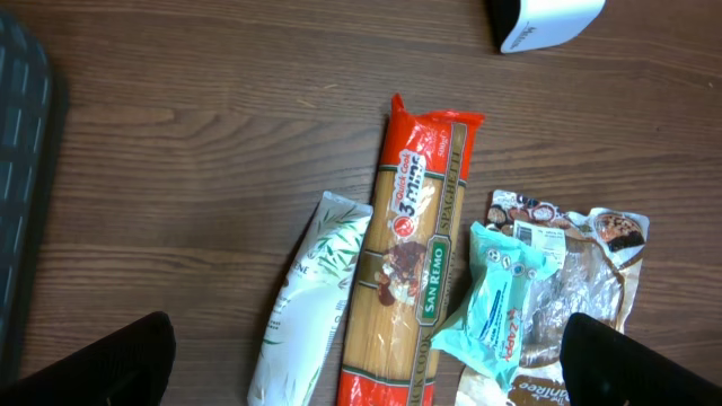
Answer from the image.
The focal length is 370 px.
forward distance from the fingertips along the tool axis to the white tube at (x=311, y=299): 15.9 cm.
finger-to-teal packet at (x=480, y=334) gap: 24.8 cm.
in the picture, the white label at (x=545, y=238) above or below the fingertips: Above.
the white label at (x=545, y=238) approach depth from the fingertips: 23.1 cm.
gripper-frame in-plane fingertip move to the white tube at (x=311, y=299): Left by 4.0 cm, down by 12.6 cm.
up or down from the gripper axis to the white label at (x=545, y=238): Down.
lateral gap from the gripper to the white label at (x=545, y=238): Right by 17.6 cm.
